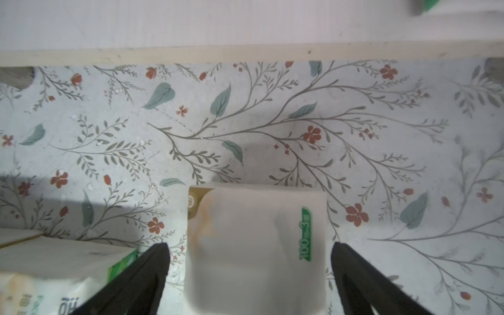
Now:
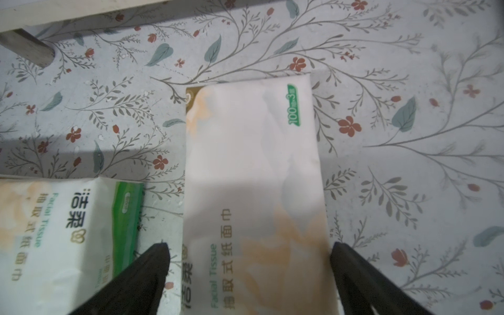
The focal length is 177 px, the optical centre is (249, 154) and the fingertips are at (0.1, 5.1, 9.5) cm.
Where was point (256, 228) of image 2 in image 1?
out of view
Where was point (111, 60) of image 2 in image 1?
[102, 93]
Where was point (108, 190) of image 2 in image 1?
[99, 284]
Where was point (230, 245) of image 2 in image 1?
out of view
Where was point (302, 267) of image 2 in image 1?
out of view
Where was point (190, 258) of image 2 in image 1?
out of view
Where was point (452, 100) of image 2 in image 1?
[464, 201]
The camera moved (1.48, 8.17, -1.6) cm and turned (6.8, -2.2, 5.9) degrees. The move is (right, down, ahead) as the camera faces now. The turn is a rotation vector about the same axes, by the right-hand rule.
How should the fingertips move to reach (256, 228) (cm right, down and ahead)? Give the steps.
In image 1: out of view, so can't triangulate
Depth by eye ~ 10.1 cm
Right of the camera ~ 0.4 cm
Down from the camera ~ 3.9 cm
From the fingertips = (right, down, depth) - fingertips = (0.4, 3.9, 10.1) - (0.1, 5.1, 9.5) = (0.3, -1.2, 0.6) cm
Between the fingers? maybe
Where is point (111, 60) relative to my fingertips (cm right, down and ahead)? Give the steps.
In image 1: (102, 93)
Lens distortion: small
Without the rotation = (102, 93) rotated by (-6.8, 2.2, -5.9) degrees = (113, 131)
Parallax in y = 131 - 60 = 71 px
Pixels from centre = 131 - 154 = -23 px
Depth = (focal length * move down - pixels from centre * move ahead) / parallax = (177 * 8.17 - (-23) * (-1.6)) / 71 = (1446.09 - 36.8) / 71 = 1409.29 / 71 = 19.8 cm
Right of the camera ~ -15.6 cm
Down from the camera ~ -9.9 cm
From the fingertips = (right, down, depth) - fingertips = (-15.6, -9.9, 19.8) - (0.1, 5.1, 9.5) = (-15.7, -15.0, 10.3) cm
Between the fingers? no
